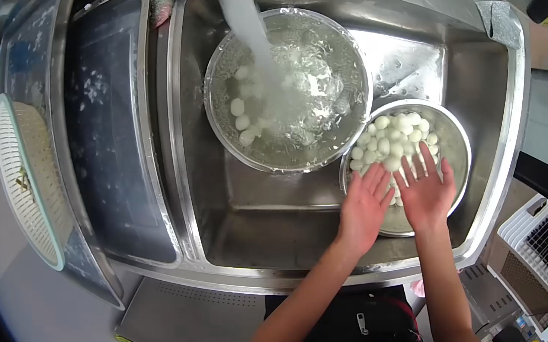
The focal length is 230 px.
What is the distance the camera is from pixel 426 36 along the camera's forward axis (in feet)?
1.128

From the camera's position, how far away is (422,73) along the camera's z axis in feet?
1.272

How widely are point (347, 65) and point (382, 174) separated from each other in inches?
7.36

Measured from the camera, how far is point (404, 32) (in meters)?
0.346

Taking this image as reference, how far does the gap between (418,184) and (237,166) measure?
341 mm

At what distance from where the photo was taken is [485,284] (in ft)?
3.239

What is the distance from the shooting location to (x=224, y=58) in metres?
0.334

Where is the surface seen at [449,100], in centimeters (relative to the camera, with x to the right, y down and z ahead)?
(37.8, -15.1, 37.0)

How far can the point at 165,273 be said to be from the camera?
0.379 m

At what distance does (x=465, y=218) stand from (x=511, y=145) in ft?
0.602

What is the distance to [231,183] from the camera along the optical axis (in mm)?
508

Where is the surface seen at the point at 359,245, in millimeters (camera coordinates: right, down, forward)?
(110, 102, 279)

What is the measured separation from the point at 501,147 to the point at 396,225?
272 mm

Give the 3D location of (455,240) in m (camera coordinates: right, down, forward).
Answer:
(0.366, 0.156, 0.346)

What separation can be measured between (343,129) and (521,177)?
411 mm

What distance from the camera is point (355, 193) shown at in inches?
11.38

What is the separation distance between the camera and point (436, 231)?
0.256 meters
